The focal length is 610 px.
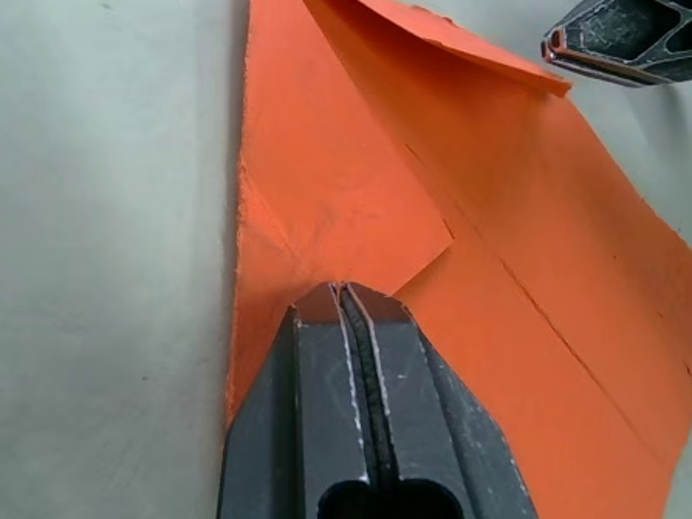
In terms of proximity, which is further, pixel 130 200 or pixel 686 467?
pixel 686 467

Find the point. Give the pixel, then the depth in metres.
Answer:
[539,73], 0.152 metres

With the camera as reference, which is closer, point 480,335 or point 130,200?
point 130,200

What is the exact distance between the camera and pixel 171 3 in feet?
0.359

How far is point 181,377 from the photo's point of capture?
86 mm

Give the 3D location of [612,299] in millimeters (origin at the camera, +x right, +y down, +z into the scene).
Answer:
(63, 10, 151)

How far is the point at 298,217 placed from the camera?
0.102 meters

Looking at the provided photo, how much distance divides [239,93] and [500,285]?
6.5 centimetres

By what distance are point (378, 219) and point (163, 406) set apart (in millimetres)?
52

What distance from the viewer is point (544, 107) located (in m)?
0.163

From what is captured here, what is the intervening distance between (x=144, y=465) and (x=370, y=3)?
97 millimetres

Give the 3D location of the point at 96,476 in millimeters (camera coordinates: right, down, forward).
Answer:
(-32, 28, 75)

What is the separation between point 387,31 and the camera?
0.430ft

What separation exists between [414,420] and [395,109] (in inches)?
3.10

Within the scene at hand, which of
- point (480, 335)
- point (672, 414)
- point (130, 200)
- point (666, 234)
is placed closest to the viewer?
point (130, 200)

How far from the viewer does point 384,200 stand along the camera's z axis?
116 millimetres

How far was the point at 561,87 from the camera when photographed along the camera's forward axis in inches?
6.38

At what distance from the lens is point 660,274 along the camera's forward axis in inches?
6.67
